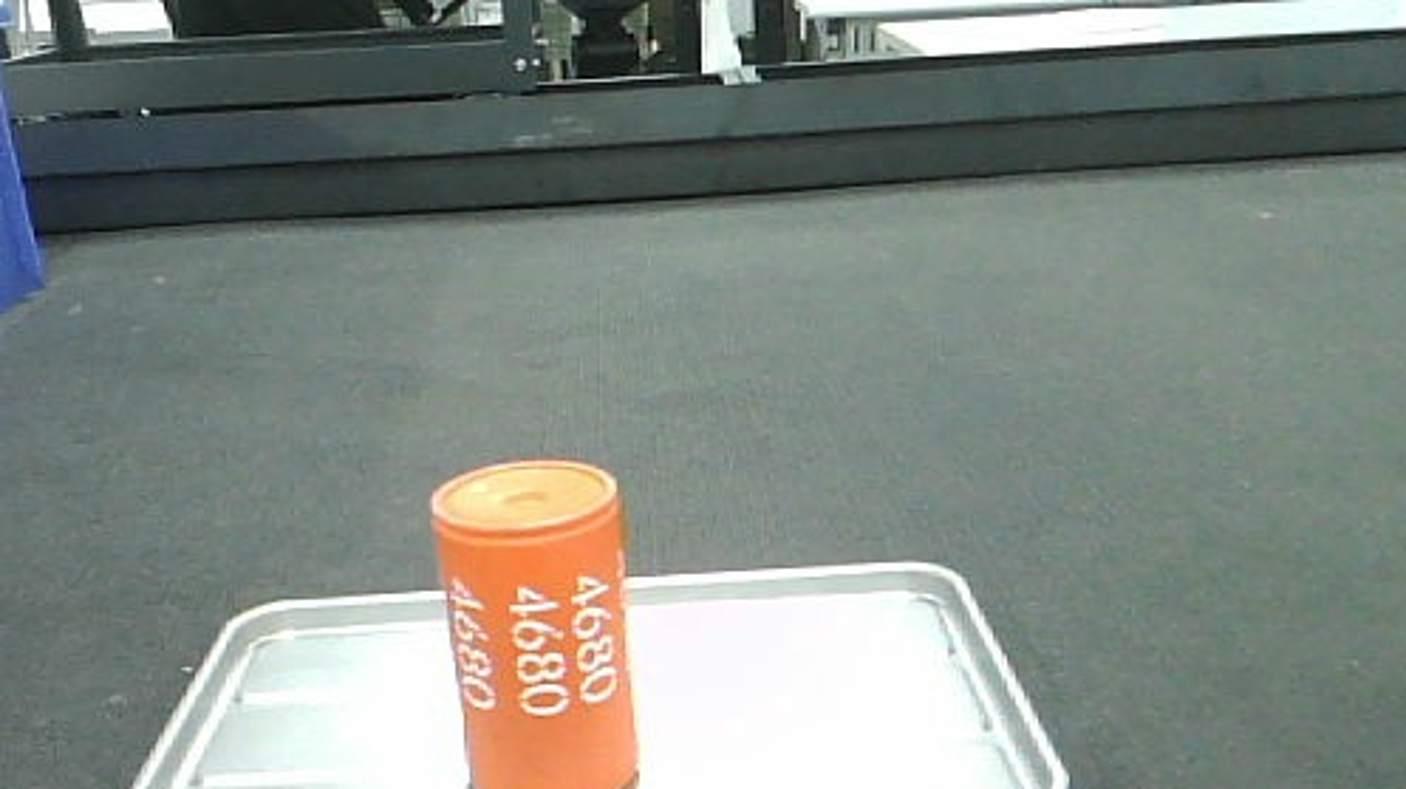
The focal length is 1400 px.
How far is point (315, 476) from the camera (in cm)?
58.9
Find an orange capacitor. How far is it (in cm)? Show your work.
Location: (533, 527)
Edges: (455, 649), (622, 624)
Span in pixels = √((622 - 455)² + (649 - 624)²) = 169 px
True span ≈ 4.2 cm
Distance from the camera = focal length · true span / span in pixels = 1400 · 4.2 / 169 = 34.8 cm
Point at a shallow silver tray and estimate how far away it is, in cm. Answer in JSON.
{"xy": [847, 702], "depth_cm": 40.0}
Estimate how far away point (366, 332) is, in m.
0.777
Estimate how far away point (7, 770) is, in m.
0.397
